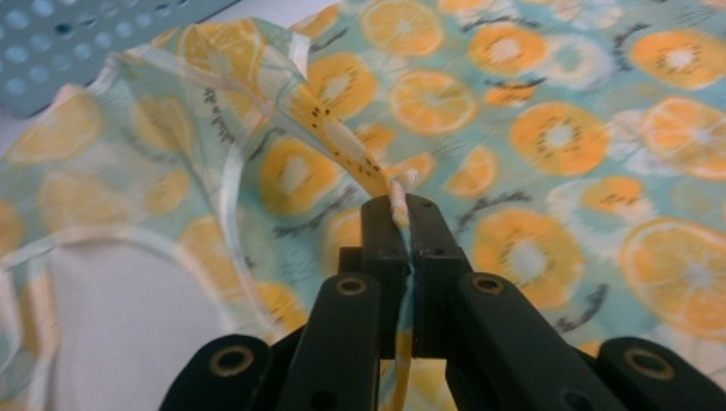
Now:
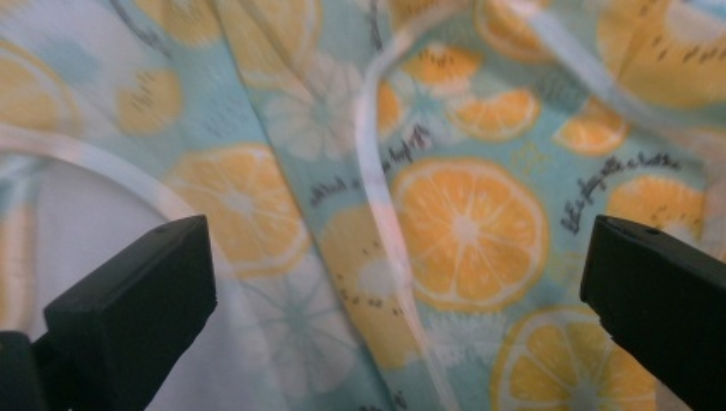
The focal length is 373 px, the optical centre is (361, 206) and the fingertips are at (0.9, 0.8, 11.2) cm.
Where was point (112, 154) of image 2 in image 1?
[146, 229]
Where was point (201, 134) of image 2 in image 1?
[201, 205]
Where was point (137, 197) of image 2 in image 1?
[160, 254]
